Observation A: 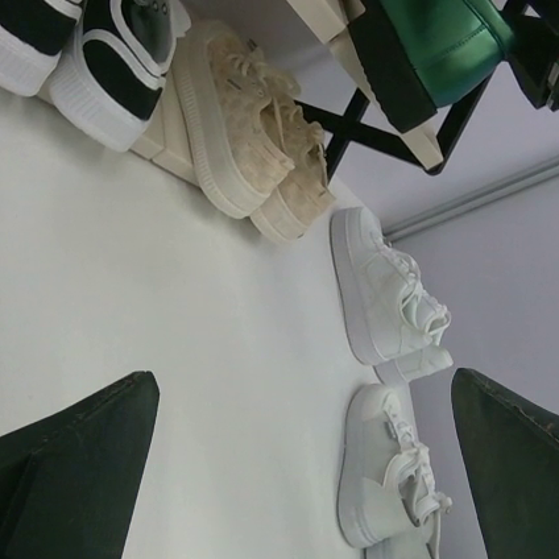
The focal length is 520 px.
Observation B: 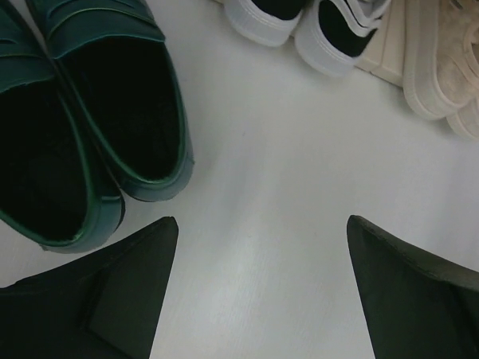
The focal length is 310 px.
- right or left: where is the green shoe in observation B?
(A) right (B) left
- (B) left
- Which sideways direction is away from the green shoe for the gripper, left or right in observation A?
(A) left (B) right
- (A) left
